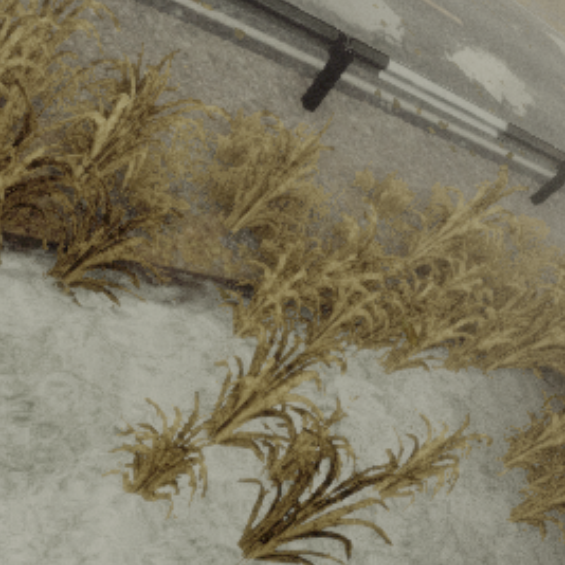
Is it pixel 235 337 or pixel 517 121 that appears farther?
pixel 517 121

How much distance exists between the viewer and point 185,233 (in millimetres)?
6711

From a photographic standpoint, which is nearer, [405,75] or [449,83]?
[405,75]

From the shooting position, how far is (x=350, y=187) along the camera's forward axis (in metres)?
8.77

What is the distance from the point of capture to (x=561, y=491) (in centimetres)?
643

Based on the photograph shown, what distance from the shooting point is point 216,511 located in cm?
537

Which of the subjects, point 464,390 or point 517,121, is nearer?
point 464,390

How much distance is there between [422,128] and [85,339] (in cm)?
699

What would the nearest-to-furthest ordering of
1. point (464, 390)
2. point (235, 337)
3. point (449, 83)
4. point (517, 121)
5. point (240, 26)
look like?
point (235, 337), point (464, 390), point (240, 26), point (449, 83), point (517, 121)

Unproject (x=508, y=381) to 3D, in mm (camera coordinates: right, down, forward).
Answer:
(3026, 1342, 8674)

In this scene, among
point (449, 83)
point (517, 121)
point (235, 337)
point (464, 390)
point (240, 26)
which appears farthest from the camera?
point (517, 121)

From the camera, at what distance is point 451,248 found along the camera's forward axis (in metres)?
8.54

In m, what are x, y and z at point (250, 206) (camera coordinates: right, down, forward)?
(-0.27, -0.67, 6.75)

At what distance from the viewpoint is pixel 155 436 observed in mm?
4272

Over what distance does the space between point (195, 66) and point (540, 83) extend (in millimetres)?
9822

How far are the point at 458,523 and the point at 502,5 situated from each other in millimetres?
14412

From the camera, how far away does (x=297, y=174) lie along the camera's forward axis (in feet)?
20.7

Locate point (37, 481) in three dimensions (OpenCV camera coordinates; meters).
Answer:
(-1.73, 1.44, 4.83)

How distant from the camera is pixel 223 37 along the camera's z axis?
9010 millimetres

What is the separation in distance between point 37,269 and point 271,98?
423cm

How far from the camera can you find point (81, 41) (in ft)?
24.5

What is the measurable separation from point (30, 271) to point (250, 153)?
2.70 metres

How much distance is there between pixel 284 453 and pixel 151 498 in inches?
62.4
